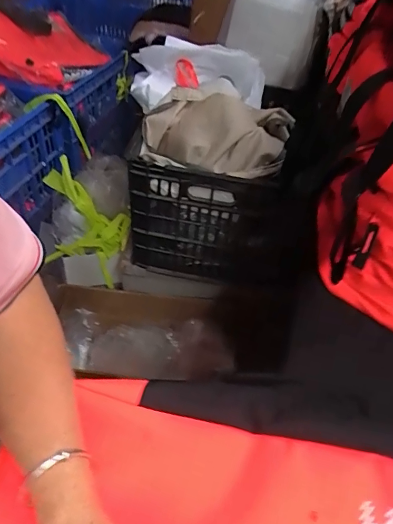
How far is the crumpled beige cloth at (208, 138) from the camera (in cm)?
77.4
